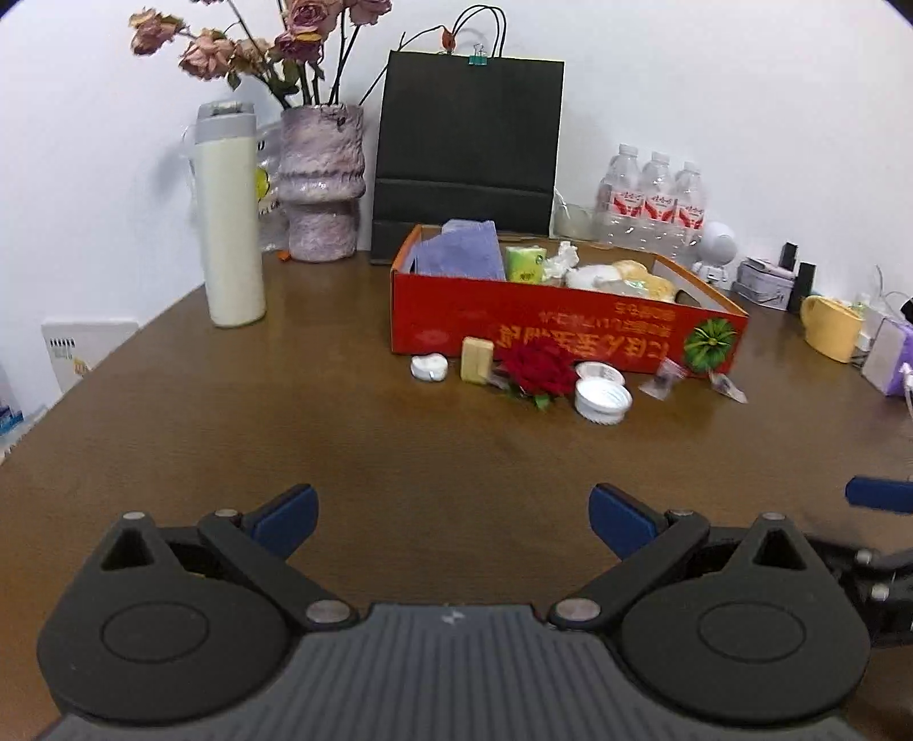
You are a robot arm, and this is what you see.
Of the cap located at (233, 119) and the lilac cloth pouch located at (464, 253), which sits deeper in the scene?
the lilac cloth pouch
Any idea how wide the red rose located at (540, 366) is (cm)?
about 5.0 cm
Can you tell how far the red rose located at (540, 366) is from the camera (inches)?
about 11.7 in
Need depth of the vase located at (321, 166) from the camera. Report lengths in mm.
about 508 mm
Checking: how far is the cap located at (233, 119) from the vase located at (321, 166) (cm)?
about 23.0 cm
